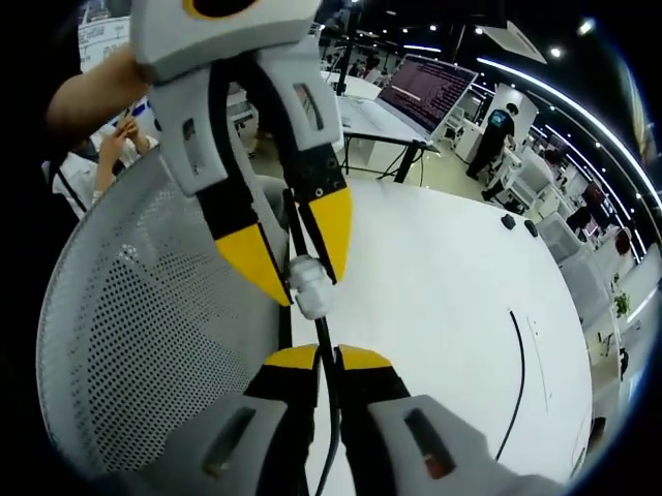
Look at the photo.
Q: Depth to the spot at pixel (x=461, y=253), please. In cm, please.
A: 44.8 centimeters
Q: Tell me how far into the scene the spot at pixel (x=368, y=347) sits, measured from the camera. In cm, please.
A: 27.5 centimeters
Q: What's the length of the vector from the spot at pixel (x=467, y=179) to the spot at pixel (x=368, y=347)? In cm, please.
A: 355.9 centimeters
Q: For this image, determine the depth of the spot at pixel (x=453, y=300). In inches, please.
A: 14.1 inches
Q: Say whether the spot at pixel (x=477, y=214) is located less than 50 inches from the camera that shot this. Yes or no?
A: yes
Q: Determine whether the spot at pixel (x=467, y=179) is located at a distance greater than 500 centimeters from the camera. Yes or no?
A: no
